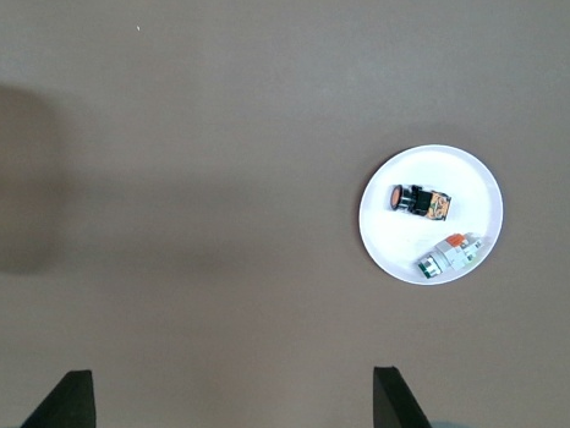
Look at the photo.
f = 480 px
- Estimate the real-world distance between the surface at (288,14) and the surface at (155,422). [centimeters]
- 60.2 centimetres
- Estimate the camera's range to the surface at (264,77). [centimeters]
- 60.2 centimetres
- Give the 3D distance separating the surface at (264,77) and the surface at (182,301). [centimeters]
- 32.4 centimetres
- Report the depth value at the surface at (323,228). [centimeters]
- 64.0 centimetres
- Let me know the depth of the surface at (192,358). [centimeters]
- 67.5 centimetres
